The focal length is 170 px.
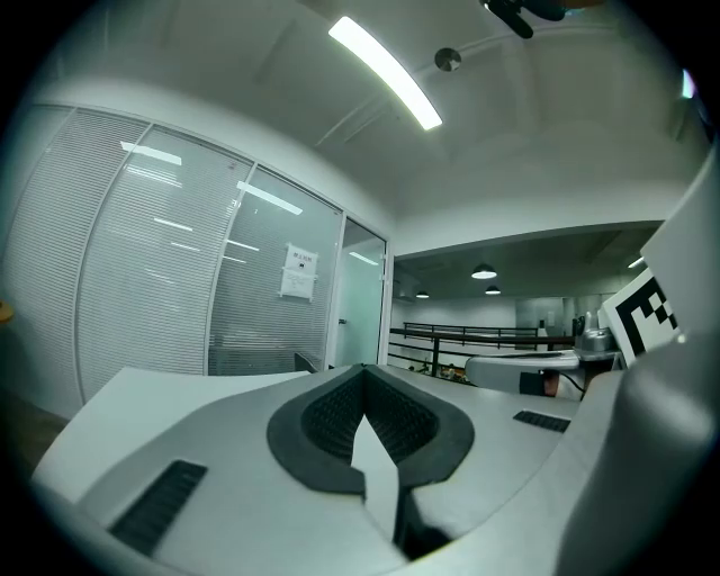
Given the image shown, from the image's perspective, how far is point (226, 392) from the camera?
1.837 ft

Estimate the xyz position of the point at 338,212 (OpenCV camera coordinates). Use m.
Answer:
(-0.293, -0.950, 2.051)

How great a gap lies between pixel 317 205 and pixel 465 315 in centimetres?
718.7

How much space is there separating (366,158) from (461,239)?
2.077 m

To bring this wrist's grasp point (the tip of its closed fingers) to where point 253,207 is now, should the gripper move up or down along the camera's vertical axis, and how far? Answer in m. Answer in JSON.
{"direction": "up", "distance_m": 0.776}

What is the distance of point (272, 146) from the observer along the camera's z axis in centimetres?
141.5

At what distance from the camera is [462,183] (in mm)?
2210

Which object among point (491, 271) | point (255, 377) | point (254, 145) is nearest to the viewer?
point (255, 377)

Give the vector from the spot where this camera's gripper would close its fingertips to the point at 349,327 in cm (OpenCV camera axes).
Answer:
(-22.3, 70.1, 292.5)

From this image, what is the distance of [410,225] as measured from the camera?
9.237 feet

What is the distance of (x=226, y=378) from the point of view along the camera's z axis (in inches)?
26.32

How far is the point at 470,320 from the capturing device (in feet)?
20.962

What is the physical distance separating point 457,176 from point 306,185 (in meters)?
2.361

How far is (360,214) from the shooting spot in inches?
93.23

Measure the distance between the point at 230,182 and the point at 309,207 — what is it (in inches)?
33.45

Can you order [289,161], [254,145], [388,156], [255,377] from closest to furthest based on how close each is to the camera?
[255,377]
[254,145]
[289,161]
[388,156]

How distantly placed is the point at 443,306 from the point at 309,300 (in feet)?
22.793

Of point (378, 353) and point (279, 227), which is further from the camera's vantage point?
point (378, 353)

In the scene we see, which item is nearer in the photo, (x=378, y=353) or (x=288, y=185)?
(x=288, y=185)

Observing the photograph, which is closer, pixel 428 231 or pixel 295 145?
pixel 295 145

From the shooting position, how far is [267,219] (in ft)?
4.655

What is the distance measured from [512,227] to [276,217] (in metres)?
2.733

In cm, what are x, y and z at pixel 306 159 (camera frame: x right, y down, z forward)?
(-66.1, -154.8, 172.8)

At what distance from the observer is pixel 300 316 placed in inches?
64.42

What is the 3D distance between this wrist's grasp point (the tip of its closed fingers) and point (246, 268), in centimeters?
154.7

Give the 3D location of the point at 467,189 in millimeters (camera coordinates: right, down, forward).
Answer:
(1629, -1491, 2153)

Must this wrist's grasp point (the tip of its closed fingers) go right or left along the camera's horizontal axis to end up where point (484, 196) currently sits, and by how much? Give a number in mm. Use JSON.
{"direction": "right", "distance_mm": 1761}
